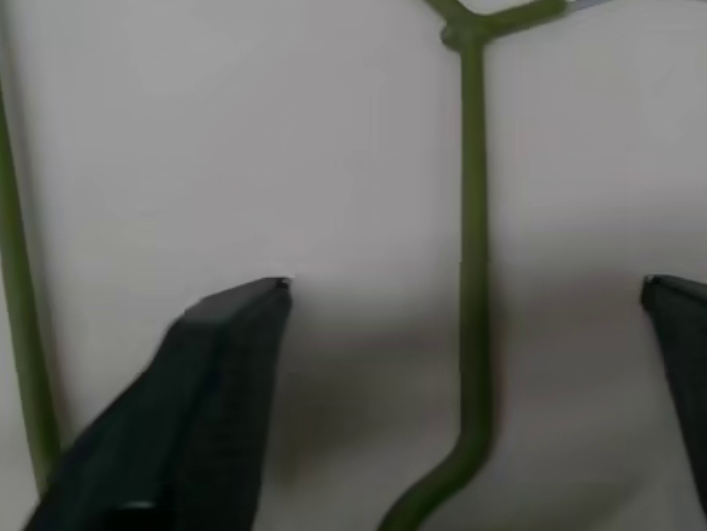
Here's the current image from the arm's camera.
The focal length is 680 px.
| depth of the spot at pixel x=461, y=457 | 9.9 cm |
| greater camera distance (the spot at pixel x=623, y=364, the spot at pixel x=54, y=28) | the spot at pixel x=54, y=28 |
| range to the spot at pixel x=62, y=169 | 11.7 cm |
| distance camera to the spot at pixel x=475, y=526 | 9.8 cm |
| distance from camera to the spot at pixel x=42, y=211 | 11.5 cm |
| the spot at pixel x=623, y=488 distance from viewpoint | 9.7 cm |
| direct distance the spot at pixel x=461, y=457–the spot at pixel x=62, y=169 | 8.0 cm |
